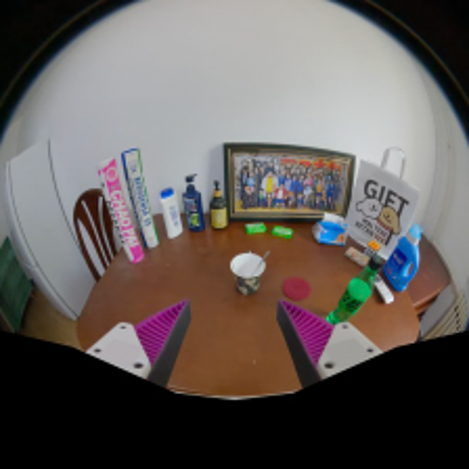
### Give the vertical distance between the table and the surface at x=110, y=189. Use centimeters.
30.4

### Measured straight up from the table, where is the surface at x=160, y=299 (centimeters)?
0.0

